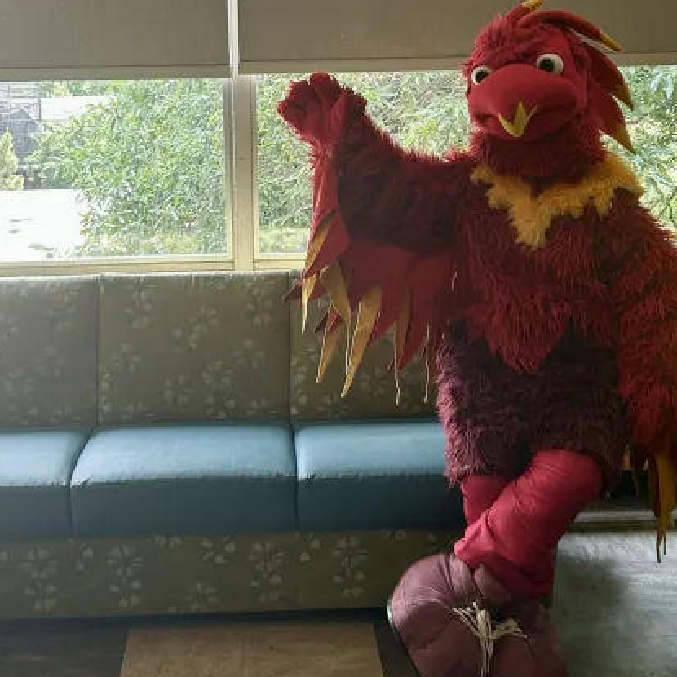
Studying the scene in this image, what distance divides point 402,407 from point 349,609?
61cm

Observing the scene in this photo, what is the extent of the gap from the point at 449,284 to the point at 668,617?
3.63 feet

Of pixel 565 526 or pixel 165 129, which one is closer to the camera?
pixel 565 526

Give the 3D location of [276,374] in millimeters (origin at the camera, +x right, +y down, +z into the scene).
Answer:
(-181, 104, 3235)

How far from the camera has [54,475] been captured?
9.09 feet

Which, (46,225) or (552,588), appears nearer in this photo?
(552,588)

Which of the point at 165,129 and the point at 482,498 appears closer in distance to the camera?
the point at 482,498

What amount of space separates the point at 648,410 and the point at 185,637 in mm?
1287

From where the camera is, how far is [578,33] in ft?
8.13

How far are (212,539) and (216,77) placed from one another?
4.60ft

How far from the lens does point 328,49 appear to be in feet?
10.9

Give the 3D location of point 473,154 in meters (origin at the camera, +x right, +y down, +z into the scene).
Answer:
(0.31, -0.43, 2.57)

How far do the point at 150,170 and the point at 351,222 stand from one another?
1264 millimetres

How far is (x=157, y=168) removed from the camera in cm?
348

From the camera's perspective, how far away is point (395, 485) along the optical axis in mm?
2792

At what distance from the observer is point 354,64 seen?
333 centimetres

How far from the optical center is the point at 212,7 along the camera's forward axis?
3.29 m

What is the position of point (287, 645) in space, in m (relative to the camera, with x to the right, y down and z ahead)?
(-0.13, 0.76, 2.80)

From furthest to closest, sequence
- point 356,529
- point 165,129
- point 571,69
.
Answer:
1. point 165,129
2. point 356,529
3. point 571,69

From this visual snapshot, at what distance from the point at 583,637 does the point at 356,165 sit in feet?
4.45

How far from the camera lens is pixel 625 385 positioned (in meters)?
2.46

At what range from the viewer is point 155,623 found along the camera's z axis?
291cm

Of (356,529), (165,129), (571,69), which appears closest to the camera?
(571,69)
